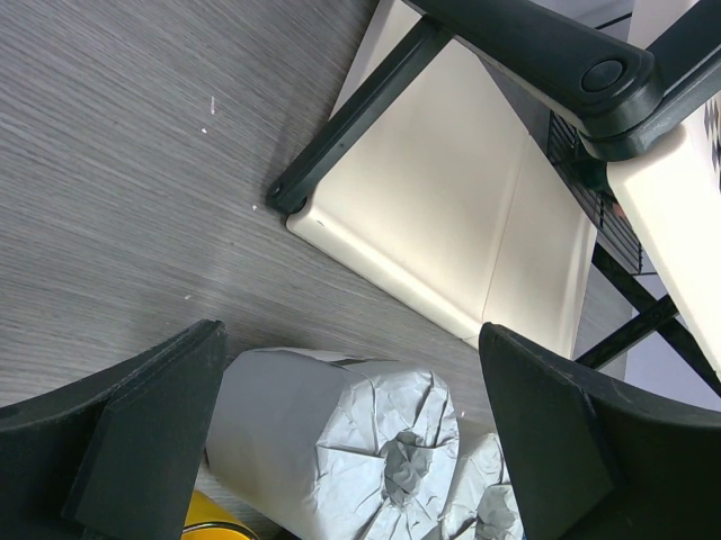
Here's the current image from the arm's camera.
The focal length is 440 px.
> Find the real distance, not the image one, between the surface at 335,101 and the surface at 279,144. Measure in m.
roughly 0.065 m
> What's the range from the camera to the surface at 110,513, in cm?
roughly 8.0 cm
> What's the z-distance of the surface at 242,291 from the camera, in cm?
roughly 28.4 cm
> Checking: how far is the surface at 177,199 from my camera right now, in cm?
roughly 25.6 cm
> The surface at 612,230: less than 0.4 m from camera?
no
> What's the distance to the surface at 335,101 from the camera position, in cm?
roughly 33.7 cm
